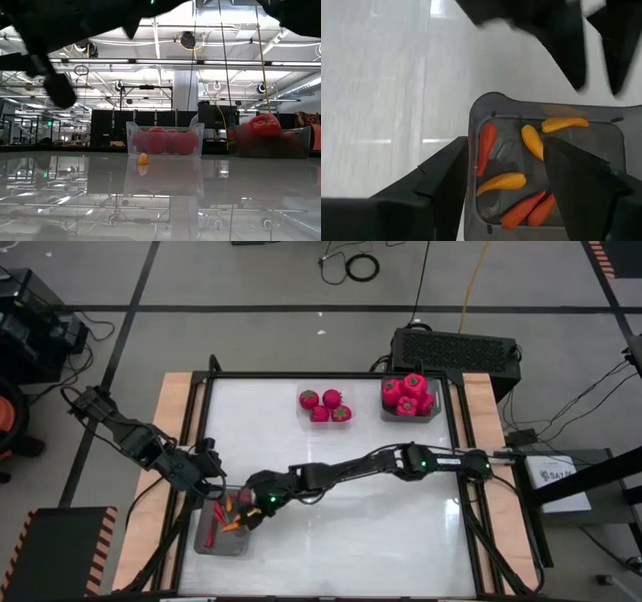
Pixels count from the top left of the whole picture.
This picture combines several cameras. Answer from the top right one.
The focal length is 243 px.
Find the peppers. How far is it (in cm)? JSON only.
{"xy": [520, 181], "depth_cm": 26.1}
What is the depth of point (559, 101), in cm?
29.4
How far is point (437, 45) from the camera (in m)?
0.299
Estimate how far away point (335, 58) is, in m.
0.288
